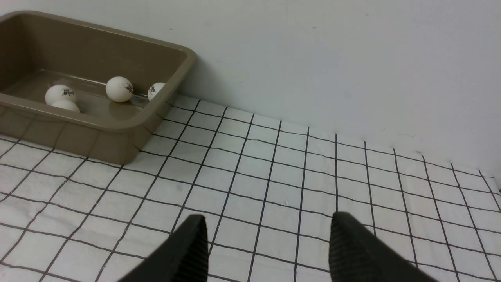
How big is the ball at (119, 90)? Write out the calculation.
Actual size ≈ 3.9 cm
Endpoints: (119, 76), (119, 102)
Size in the image = 102 − 76 = 26 px
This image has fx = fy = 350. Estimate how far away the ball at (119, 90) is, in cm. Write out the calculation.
Distance = focal length × actual size ÷ size in the image = 350 × 3.9 ÷ 26 = 52.5 cm
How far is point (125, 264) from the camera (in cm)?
36.1
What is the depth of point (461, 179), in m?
0.558
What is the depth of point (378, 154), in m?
0.573
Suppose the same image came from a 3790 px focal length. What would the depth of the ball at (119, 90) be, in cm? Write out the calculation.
Distance = focal length × actual size ÷ size in the image = 3790 × 3.9 ÷ 26 = 568.5 cm
